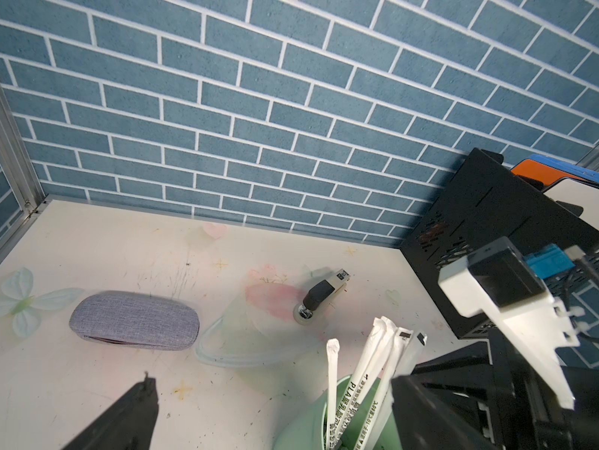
Prompt: From this vantage point, how far off is the point at 314,162? I need it in metres. Answer in JSON.
Response: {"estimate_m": 0.547}

Prompt: Measure how far the point at 455,397 and the point at 55,287 are from each other. I need it in metres. Answer in JSON.
Response: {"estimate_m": 0.495}

Prompt: Is the separation between the point at 298,211 and the camera under 1 m? Answer in JSON.
Response: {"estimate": true}

Prompt: So is the point at 55,287 further from the camera than 0.8 m, would you say? Answer in JSON.
Response: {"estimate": false}

Prompt: The point at 550,385 or the point at 520,219: which one is farther away from the camera? Answer in JSON.
Response: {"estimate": "point at 520,219"}

Prompt: As seen in the photo, which lies farther from the camera: the point at 455,397 or the point at 383,197? Answer in JSON.
Response: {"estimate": "point at 383,197"}

Prompt: What is the distance between the point at 550,385 and the point at 314,162, measured point to point? I need it in metres. Answer in JSON.
Response: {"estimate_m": 0.460}

Prompt: Please give distance of the point at 383,197 from the point at 298,211. I need it in metres. Answer in JSON.
Response: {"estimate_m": 0.210}

